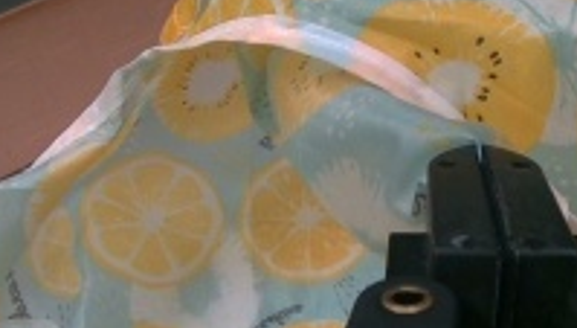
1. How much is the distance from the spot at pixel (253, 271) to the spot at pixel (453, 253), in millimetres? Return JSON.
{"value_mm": 157}
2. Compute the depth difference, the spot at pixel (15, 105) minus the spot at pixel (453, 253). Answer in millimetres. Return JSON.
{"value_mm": 201}
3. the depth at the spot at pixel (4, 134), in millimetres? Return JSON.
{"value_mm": 282}
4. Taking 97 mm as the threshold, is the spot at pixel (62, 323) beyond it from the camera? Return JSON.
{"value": true}
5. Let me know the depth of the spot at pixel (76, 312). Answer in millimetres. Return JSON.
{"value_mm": 226}
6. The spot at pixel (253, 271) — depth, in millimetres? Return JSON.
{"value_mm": 227}
